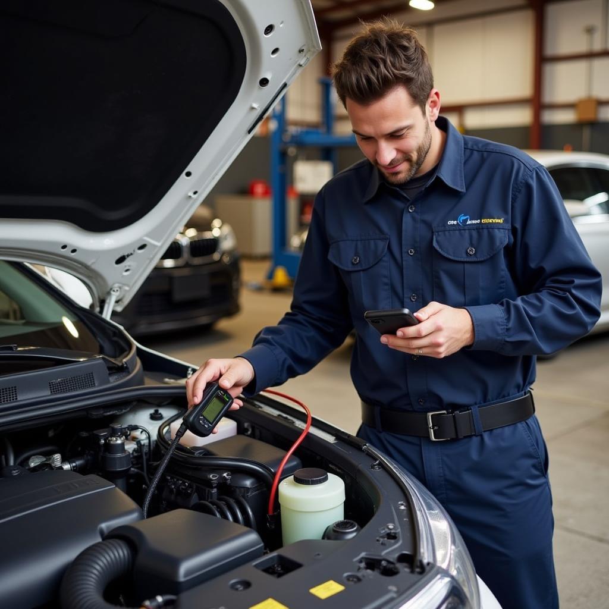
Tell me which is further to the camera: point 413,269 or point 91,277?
point 91,277

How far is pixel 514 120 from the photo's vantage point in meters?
12.3

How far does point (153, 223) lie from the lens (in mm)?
1807

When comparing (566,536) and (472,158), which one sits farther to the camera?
(566,536)

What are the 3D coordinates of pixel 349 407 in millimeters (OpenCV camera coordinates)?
(259, 584, 4031)

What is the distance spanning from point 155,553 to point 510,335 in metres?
0.79

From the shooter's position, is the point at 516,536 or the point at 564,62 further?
the point at 564,62

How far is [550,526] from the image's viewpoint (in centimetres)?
158

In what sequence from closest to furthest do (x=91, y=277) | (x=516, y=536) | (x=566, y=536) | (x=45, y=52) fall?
(x=45, y=52), (x=516, y=536), (x=91, y=277), (x=566, y=536)

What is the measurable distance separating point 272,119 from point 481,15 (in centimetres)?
647

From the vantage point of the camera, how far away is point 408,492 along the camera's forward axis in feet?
4.25

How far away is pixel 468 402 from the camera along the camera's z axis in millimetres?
1523

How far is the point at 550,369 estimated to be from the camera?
4.77 meters

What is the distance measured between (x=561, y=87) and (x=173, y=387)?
37.6 ft

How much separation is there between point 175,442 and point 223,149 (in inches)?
28.2

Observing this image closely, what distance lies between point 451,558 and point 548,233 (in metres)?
0.70

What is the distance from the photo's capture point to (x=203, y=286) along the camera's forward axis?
507 centimetres

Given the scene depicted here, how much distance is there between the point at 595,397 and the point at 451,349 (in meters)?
3.17

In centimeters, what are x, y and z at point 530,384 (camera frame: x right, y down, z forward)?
(52, 18, 162)

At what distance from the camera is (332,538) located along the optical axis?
1.20m

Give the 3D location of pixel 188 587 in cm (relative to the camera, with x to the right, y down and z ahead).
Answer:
(-16, 40, 100)

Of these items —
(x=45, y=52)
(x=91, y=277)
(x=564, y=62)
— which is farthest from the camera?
(x=564, y=62)

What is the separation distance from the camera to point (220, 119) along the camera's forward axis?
5.29 ft
